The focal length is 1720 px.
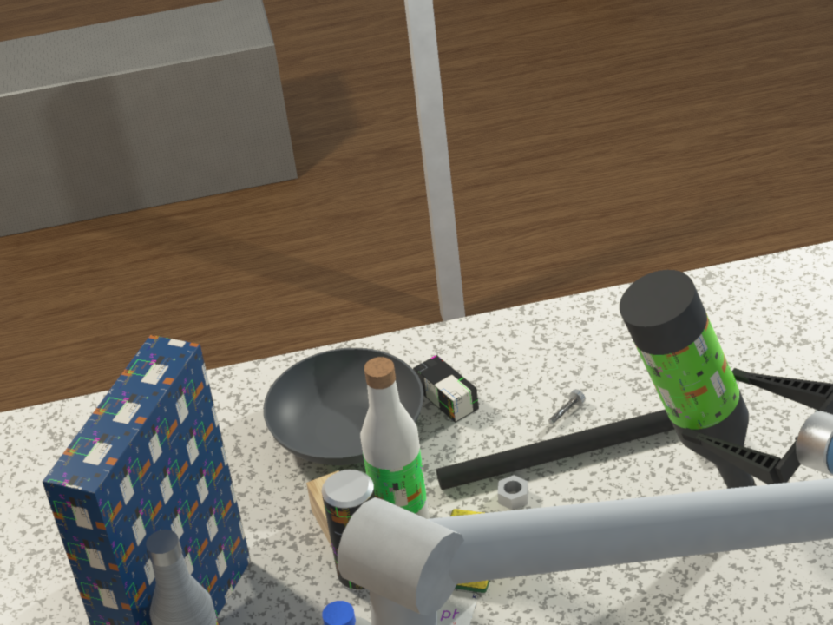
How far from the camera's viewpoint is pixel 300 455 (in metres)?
1.921

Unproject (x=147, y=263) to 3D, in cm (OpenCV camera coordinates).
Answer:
(-59.6, -10.8, 380.6)

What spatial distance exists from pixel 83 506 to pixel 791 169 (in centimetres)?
261.2

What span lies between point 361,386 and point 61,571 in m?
0.411

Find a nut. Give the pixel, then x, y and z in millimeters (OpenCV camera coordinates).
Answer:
(513,498), at (105, 202, 1871)

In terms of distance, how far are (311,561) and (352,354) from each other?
11.53 inches

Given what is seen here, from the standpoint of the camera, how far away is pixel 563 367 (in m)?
2.051

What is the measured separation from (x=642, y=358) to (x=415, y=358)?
0.466m

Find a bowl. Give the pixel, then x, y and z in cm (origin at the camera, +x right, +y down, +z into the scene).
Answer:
[331,404], at (-10.0, 10.8, 203.4)

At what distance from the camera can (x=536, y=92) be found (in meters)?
4.181

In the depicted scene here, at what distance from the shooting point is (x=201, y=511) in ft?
5.668

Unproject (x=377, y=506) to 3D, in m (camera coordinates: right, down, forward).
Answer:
(-0.029, 0.144, 1.276)

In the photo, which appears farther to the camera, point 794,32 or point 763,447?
point 794,32

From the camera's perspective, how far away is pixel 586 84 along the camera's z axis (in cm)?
418.6

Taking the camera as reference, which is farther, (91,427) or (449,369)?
(449,369)

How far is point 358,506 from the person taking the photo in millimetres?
1732

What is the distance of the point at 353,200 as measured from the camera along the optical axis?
3911mm

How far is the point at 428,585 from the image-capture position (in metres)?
1.247

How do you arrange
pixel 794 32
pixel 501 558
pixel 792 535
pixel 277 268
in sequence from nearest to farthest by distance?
pixel 501 558 < pixel 792 535 < pixel 277 268 < pixel 794 32
